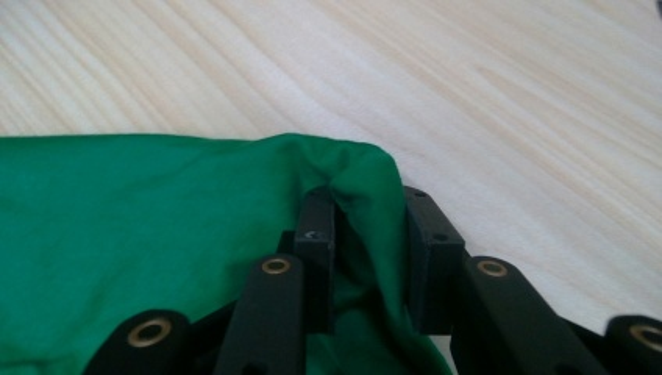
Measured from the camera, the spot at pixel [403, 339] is 85 millimeters away.
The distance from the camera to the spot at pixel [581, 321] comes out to 113 millimeters.
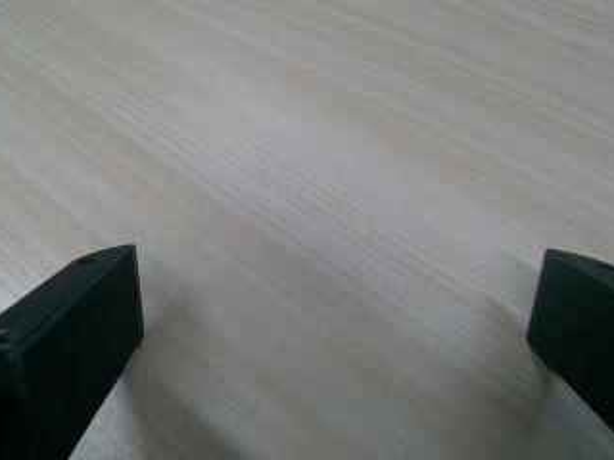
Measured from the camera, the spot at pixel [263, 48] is 143 millimeters away.
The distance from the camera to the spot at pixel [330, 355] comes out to 97 millimeters.
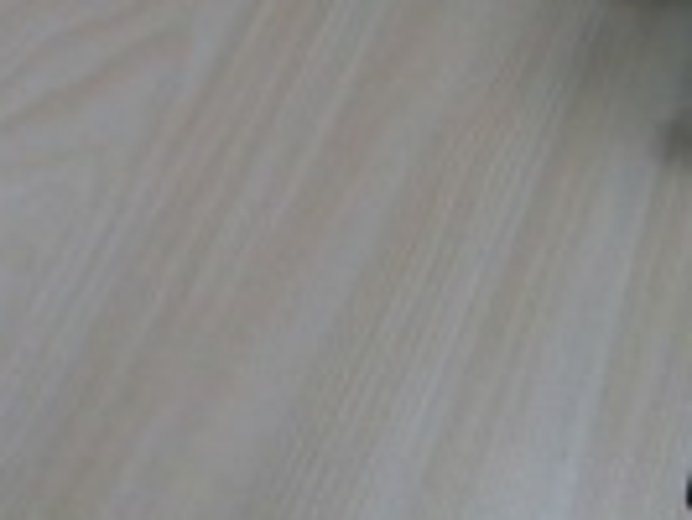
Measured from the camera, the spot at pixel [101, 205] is 265 millimeters away.
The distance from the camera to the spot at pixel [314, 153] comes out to 299 millimeters.
